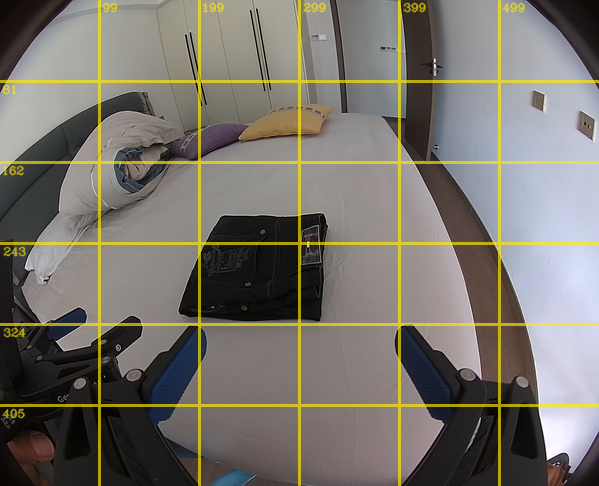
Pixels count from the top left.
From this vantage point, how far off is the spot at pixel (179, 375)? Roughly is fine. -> 3 inches, roughly.
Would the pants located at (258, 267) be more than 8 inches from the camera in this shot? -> yes
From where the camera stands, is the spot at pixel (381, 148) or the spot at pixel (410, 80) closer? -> The spot at pixel (381, 148) is nearer.
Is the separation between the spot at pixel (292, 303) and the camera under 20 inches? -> yes
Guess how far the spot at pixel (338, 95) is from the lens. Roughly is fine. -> 98 inches or so.
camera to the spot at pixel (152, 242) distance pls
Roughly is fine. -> The spot at pixel (152, 242) sits about 22 inches away.
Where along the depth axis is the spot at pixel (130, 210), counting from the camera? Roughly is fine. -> Depth: 30 inches.
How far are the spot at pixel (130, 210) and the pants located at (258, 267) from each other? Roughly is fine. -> Around 30 inches, point to point.
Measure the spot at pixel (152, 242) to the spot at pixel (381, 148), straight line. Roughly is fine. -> Around 36 inches.
